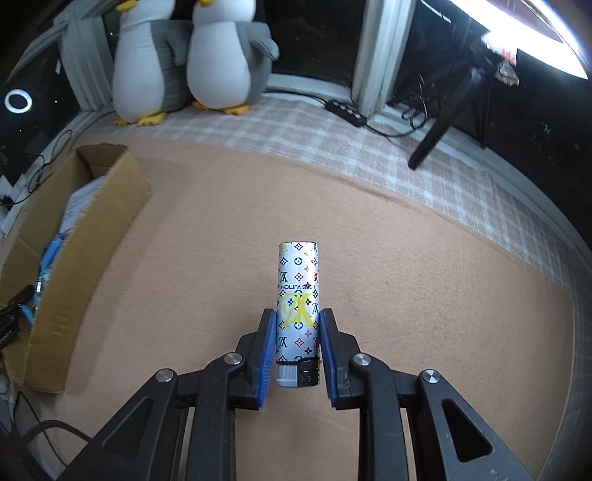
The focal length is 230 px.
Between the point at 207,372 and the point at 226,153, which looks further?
the point at 226,153

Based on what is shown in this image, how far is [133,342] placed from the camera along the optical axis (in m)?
0.142

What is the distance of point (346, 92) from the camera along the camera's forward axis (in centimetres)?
28.9

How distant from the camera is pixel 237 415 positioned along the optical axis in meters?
0.126

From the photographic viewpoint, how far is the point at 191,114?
0.285 meters

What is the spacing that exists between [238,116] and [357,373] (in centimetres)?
33.5

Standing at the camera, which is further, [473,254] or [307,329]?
[473,254]

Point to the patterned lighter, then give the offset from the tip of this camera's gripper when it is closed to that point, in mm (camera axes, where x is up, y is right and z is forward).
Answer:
[298,303], offset (13, -1, -17)

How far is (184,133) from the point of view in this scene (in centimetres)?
25.9

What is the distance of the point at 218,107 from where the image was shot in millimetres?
270

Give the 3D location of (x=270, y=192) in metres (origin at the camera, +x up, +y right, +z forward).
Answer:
(0.060, -0.025, 0.208)

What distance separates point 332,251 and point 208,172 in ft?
0.505

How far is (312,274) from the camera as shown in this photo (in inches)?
4.74

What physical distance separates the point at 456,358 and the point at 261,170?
256mm

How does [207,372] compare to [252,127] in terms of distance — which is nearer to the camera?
[207,372]

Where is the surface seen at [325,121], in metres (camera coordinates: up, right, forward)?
(0.186, 0.039, 0.273)

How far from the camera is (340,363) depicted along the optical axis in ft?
0.253

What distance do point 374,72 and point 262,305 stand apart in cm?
31.4
